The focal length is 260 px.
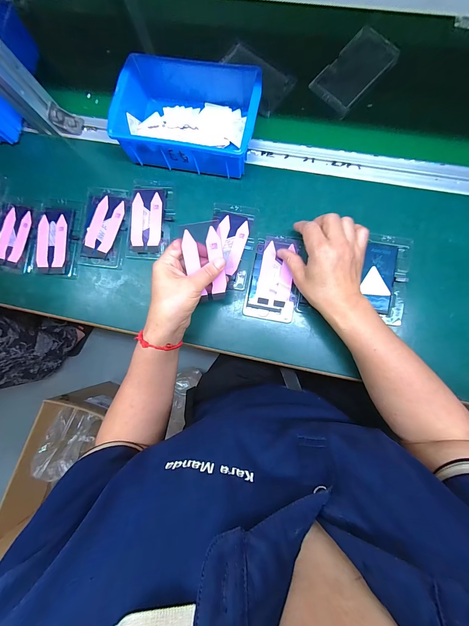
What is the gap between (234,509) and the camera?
0.18 m

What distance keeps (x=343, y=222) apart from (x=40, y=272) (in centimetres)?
46.2

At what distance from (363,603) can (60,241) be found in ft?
1.74

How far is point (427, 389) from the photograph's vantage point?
0.963 feet

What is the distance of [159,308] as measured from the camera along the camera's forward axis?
0.30 m

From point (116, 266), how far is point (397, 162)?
18.33 inches

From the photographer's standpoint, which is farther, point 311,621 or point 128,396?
point 128,396

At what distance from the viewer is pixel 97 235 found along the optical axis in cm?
41.3

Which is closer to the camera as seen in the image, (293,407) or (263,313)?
(293,407)

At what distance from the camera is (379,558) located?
152 millimetres

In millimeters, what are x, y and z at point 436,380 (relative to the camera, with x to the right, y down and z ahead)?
(238, 79, 305)

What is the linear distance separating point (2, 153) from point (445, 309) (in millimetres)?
760

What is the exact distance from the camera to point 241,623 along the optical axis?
0.12 meters

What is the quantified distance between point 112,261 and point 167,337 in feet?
0.62

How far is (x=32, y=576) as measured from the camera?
14.6 cm

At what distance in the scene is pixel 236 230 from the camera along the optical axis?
1.295ft

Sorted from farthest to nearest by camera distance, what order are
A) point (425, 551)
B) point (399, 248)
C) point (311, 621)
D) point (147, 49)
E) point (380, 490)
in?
1. point (147, 49)
2. point (399, 248)
3. point (380, 490)
4. point (425, 551)
5. point (311, 621)

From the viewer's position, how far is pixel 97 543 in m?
0.16

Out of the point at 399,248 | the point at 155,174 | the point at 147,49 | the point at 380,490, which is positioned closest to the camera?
the point at 380,490

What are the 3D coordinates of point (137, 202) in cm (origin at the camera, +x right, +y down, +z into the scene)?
(-15.4, -17.5, 41.1)

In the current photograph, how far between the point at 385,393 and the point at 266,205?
0.31 m

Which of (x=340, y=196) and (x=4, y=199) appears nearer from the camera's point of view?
(x=340, y=196)

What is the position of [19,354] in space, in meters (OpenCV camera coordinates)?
(-0.694, 0.134, 0.834)
